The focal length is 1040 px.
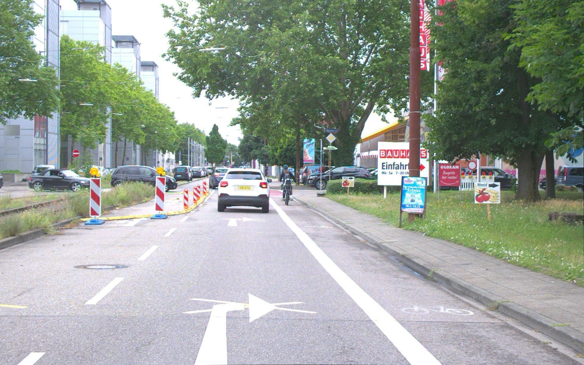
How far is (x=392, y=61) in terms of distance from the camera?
7072 cm

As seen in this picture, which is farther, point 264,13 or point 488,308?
point 264,13

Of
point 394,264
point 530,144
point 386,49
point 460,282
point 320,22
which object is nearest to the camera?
point 460,282

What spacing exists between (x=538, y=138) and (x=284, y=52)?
31.4 metres

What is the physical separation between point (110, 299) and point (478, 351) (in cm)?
495

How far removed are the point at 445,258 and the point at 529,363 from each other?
383 inches

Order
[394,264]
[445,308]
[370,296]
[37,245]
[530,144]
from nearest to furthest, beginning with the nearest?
[445,308], [370,296], [394,264], [37,245], [530,144]

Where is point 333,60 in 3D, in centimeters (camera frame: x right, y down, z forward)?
(278, -754, 6714)

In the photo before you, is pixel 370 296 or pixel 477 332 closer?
pixel 477 332

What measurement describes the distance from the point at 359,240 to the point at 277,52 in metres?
48.2

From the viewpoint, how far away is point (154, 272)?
51.5ft

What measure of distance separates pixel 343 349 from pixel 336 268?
8031mm

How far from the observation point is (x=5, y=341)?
9.36 metres

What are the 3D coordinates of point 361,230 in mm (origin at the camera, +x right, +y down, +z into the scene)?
(1841, 1326, 26895)

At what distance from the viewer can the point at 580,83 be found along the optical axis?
20.4 metres

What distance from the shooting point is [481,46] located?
40359 millimetres

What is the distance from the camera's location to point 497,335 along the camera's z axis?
10.2 m

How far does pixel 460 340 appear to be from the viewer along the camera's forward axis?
32.4 feet

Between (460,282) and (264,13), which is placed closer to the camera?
(460,282)

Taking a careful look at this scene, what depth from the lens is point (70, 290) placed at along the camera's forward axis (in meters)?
13.3

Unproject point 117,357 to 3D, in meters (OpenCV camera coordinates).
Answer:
(-1.43, 1.47, 8.66)

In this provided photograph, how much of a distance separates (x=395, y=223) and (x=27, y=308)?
17955 millimetres

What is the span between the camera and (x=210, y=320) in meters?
10.8
